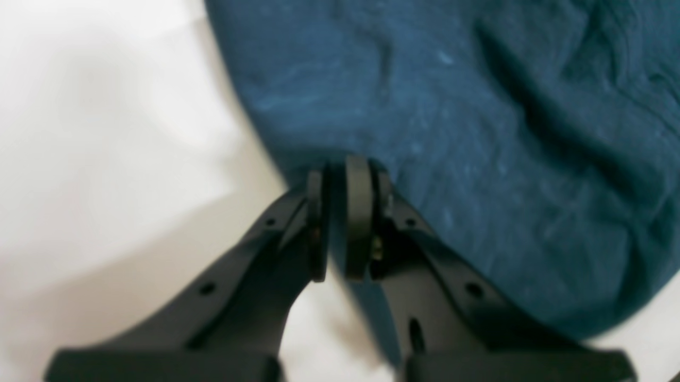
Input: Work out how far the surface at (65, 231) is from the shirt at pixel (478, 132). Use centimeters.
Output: approx. 21.2 centimeters
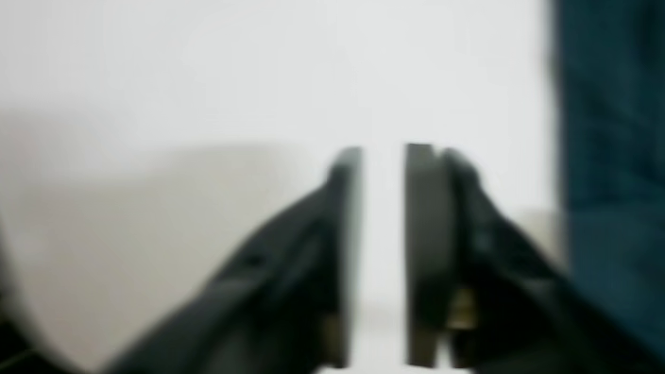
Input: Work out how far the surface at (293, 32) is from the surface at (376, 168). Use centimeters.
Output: approx. 5.8 centimeters
